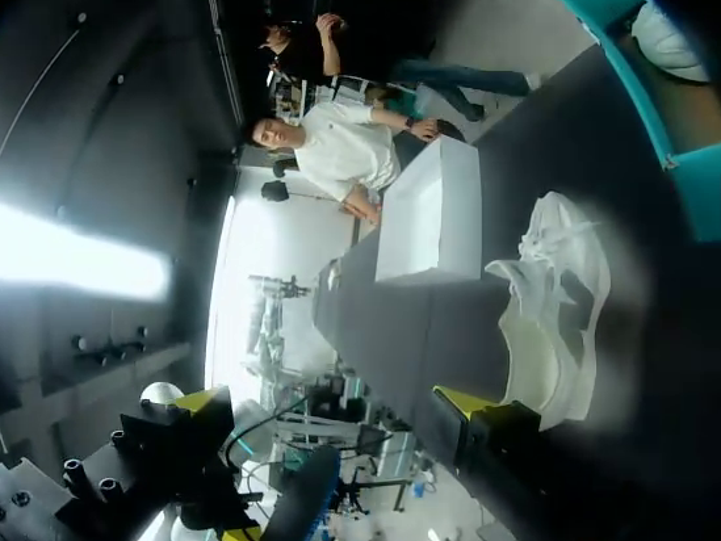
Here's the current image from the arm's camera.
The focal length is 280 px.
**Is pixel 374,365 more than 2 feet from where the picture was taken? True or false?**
True.

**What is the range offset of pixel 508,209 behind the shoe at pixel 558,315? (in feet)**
Approximately 0.7 feet.

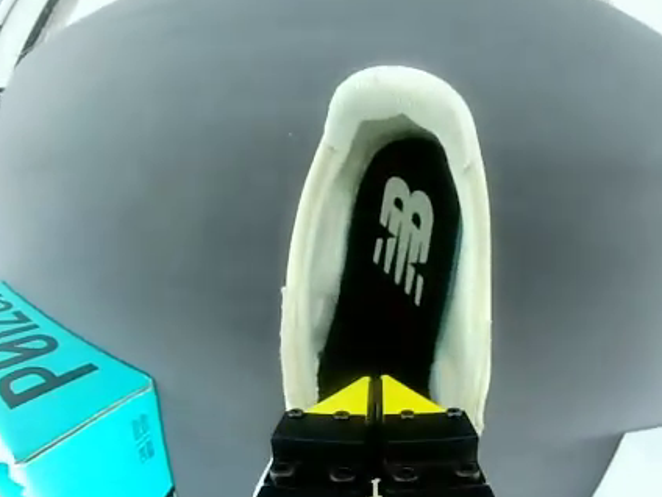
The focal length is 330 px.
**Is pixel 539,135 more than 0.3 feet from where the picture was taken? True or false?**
True.

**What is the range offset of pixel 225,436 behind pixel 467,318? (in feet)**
Approximately 0.4 feet.

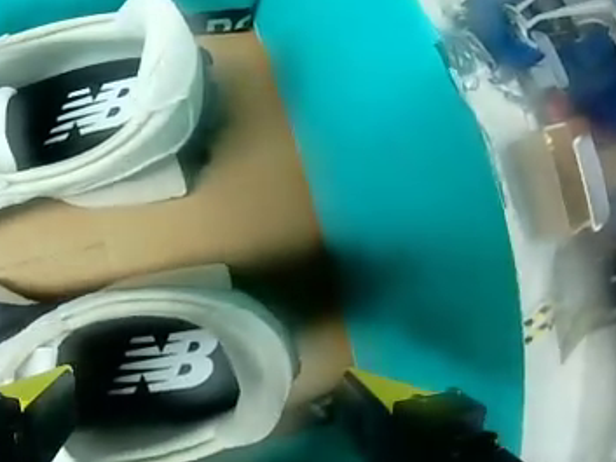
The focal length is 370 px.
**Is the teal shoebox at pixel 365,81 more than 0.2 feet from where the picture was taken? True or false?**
True.

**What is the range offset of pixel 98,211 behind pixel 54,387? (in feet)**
Approximately 0.4 feet.

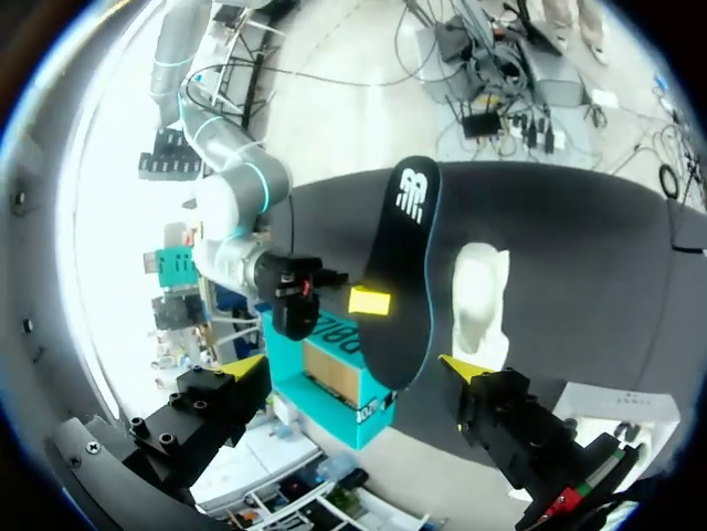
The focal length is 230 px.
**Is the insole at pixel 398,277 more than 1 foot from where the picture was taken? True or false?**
False.

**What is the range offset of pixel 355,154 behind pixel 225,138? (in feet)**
Approximately 3.9 feet.

